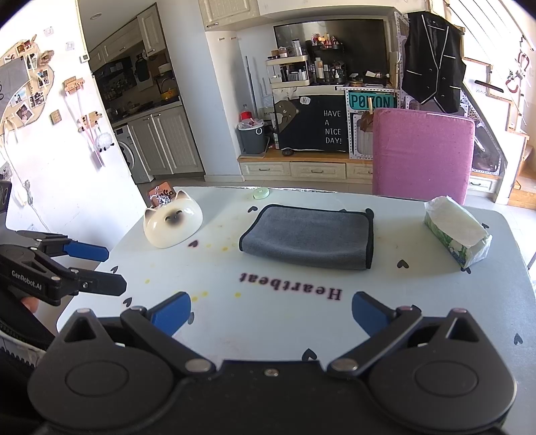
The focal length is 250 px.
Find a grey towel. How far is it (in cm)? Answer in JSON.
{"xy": [330, 239], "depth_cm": 56.6}
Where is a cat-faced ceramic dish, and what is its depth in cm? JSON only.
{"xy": [170, 224], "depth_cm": 61.9}
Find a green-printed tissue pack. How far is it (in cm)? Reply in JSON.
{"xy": [460, 233], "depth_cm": 42.2}
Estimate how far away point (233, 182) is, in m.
2.42
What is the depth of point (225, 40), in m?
1.69
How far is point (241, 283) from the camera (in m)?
0.53
